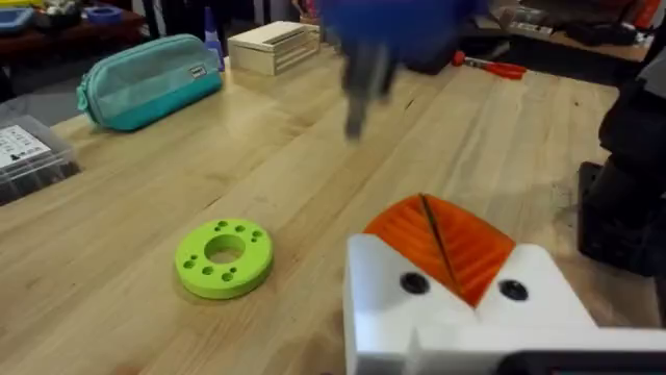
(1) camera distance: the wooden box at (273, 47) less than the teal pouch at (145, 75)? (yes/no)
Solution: No.
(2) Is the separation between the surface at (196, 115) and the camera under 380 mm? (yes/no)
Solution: No.
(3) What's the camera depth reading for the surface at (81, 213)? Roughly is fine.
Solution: Approx. 415 mm.
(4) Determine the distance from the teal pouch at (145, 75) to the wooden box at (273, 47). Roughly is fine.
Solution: Approx. 255 mm.
